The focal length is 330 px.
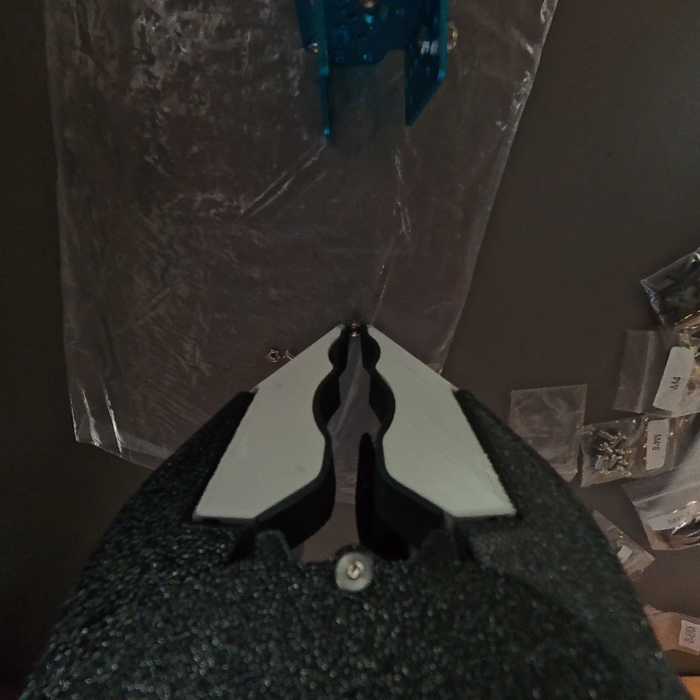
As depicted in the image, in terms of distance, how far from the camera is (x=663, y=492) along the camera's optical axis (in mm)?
173

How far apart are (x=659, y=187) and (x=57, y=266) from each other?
260 millimetres

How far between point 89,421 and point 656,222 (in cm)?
28.2

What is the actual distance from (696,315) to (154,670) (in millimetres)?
224

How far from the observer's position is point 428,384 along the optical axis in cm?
9.7

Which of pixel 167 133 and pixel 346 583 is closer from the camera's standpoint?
pixel 346 583

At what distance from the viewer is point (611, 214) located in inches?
5.58

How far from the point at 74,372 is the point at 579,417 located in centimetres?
25.4

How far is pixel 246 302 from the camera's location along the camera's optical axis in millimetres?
152

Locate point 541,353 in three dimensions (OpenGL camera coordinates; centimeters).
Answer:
(9.5, -0.3, -15.9)

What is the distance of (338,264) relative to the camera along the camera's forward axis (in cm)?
14.7

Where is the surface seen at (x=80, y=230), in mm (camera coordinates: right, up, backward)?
(-112, 49, -143)

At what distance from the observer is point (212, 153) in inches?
5.33

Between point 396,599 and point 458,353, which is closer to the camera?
point 396,599

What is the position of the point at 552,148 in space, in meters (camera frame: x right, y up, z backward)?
(0.083, 0.081, -0.135)

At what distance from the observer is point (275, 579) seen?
0.162 feet

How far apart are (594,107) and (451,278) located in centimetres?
8.3

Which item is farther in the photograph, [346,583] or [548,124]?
[548,124]

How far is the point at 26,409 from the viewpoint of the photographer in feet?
0.542

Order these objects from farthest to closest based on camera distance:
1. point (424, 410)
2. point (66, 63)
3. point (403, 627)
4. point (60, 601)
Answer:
point (60, 601) → point (66, 63) → point (424, 410) → point (403, 627)

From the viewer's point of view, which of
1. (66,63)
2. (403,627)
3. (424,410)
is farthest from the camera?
(66,63)

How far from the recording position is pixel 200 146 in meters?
0.135

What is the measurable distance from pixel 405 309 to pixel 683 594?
0.883 ft
